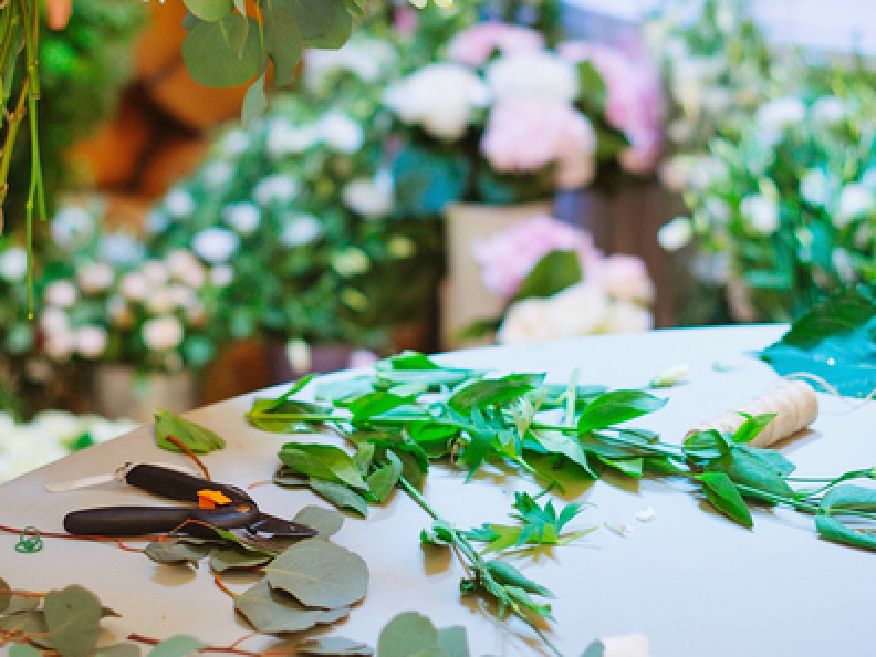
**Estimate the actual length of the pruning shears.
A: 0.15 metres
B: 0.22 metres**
B

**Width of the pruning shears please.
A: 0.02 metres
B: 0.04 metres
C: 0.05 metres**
C

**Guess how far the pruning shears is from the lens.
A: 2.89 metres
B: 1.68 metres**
B

